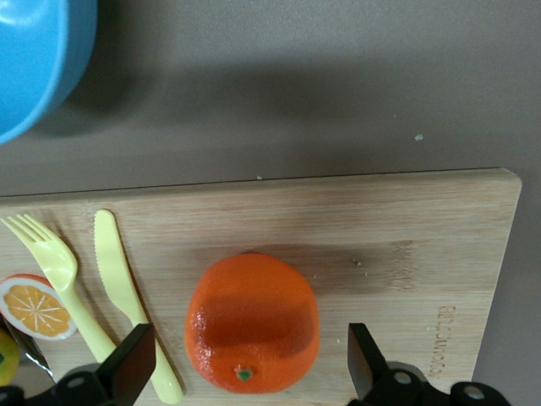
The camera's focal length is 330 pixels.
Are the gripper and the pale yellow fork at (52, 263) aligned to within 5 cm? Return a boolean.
false
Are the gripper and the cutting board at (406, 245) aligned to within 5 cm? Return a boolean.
false
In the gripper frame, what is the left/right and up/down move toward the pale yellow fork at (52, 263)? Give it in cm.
left 12.7 cm and up 2.3 cm
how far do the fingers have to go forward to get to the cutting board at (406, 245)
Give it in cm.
2.3 cm
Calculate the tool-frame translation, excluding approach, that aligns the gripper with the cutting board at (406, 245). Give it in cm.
right 8.5 cm and up 3.8 cm
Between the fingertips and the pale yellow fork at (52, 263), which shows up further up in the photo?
the pale yellow fork at (52, 263)
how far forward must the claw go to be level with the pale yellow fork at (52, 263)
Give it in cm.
4.1 cm
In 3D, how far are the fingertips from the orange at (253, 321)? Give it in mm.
12 mm
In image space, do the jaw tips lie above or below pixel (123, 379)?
above
